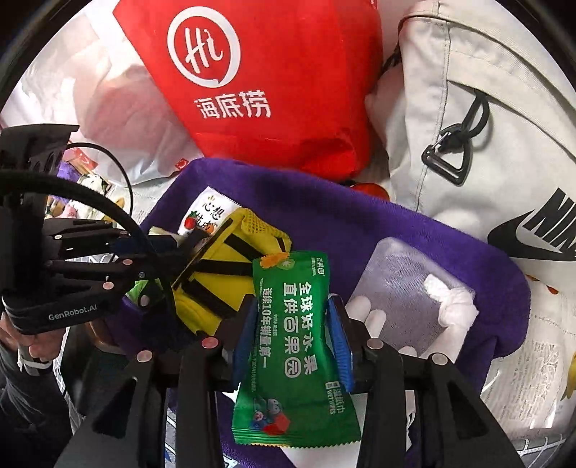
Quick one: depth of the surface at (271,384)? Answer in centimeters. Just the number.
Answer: 9
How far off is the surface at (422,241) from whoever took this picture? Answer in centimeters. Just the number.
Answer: 14
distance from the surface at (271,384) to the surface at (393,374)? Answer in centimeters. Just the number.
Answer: 5
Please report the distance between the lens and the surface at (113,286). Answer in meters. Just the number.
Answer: 0.09
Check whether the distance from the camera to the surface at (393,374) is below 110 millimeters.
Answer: yes
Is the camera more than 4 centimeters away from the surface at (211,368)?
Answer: yes
